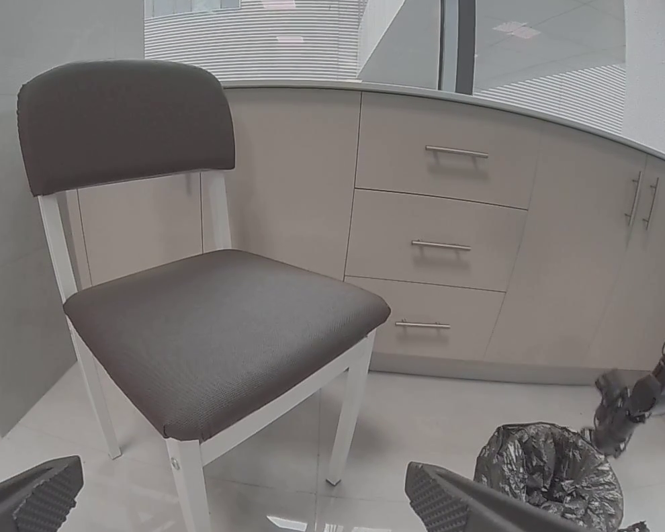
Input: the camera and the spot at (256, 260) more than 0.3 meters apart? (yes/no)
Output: Yes
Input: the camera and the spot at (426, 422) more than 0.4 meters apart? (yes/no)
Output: Yes
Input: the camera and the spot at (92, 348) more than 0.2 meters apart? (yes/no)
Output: Yes
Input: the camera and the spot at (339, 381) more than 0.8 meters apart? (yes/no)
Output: Yes
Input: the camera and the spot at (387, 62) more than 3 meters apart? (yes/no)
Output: No
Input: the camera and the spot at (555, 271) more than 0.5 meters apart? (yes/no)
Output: Yes
